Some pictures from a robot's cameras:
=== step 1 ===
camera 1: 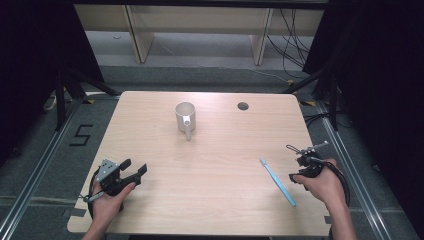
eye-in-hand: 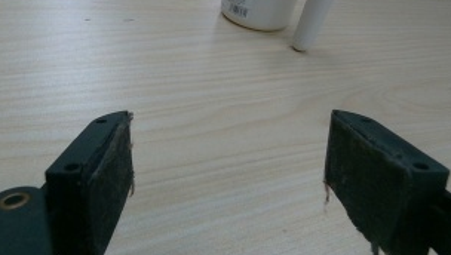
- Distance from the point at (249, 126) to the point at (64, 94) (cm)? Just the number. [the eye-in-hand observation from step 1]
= 10.8
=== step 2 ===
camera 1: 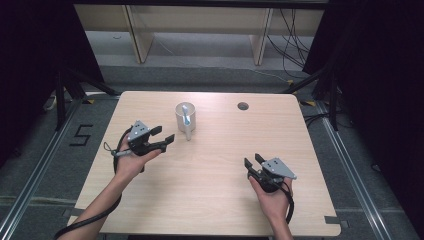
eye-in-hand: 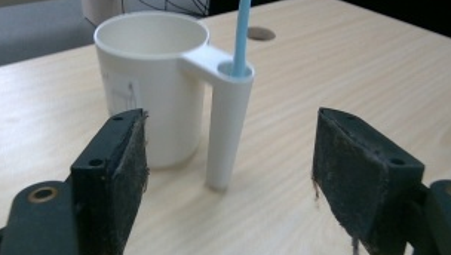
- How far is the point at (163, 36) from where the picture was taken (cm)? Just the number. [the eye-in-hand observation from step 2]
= 24.4
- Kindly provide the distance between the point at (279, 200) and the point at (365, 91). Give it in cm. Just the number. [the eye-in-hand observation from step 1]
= 14.3
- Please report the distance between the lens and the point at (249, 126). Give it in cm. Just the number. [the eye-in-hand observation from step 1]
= 19.2
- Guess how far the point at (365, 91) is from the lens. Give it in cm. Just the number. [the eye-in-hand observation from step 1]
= 25.5
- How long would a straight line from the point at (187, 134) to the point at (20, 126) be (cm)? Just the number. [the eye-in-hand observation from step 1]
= 8.4
